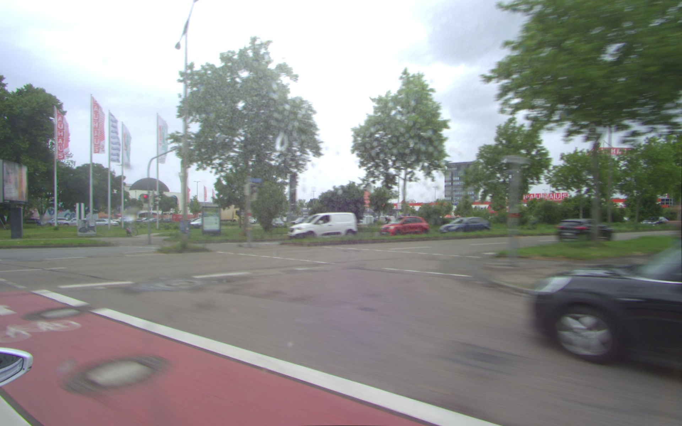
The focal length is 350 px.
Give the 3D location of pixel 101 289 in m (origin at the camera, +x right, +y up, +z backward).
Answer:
(-5.18, -1.46, -7.54)

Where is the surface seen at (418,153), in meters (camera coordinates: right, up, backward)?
(6.74, 5.56, -30.54)

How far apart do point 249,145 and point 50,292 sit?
20.7 metres

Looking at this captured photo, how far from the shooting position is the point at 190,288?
25.9ft

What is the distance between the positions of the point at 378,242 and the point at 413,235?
349 centimetres

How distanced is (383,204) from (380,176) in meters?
32.1

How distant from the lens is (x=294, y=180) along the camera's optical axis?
2790 centimetres

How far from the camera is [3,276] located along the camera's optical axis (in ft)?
30.3

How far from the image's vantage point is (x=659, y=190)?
55182 mm

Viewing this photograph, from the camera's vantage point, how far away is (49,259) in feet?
43.0

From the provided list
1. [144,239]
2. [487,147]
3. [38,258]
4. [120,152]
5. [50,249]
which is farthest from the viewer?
[487,147]

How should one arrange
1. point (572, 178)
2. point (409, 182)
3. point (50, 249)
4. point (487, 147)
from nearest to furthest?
1. point (50, 249)
2. point (409, 182)
3. point (487, 147)
4. point (572, 178)

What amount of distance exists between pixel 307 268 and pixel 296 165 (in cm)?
1835

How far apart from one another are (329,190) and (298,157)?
1023 centimetres

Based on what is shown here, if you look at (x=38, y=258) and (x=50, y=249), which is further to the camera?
(x=50, y=249)

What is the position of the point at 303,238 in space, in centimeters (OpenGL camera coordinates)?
(-227, -108, -2073)

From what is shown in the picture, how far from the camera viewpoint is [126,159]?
40.0 meters

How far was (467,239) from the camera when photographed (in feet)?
75.0

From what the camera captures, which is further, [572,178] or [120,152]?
[572,178]

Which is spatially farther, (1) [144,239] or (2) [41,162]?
(2) [41,162]

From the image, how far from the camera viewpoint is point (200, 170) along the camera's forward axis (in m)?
29.0

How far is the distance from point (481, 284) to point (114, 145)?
3920 cm

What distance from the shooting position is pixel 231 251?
15887 millimetres
